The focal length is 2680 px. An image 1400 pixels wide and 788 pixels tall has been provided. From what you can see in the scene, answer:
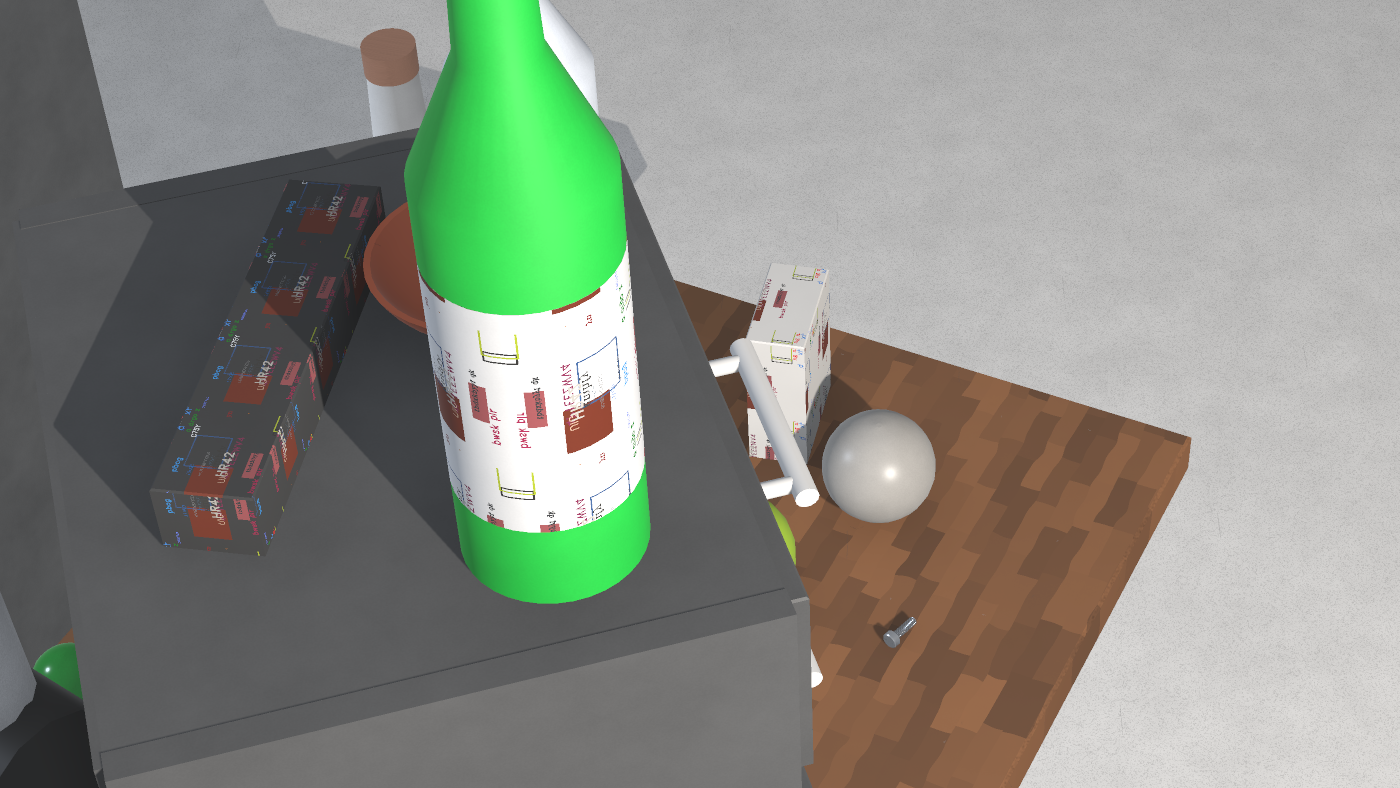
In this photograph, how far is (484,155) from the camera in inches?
35.61

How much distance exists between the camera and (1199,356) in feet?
9.060

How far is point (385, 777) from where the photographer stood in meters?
1.028

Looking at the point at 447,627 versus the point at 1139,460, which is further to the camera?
the point at 1139,460

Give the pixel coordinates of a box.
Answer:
(269, 373)

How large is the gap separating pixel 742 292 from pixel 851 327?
0.129m

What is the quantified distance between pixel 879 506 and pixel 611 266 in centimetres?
62.8

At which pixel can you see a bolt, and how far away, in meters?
(899, 632), 1.517 meters

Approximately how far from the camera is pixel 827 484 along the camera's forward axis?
61.74 inches

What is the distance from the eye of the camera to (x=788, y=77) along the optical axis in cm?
313.8

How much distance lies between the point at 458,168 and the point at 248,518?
8.33 inches

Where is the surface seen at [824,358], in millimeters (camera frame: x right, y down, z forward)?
(76, -22, 1638)

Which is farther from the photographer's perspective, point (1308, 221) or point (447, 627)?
point (1308, 221)

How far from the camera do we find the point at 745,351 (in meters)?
1.234

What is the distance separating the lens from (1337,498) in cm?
260.7

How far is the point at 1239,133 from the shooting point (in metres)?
3.025

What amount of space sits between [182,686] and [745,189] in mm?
2017

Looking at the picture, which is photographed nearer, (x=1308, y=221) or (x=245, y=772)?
(x=245, y=772)

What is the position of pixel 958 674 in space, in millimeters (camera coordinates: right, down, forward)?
(145, 157, 1501)
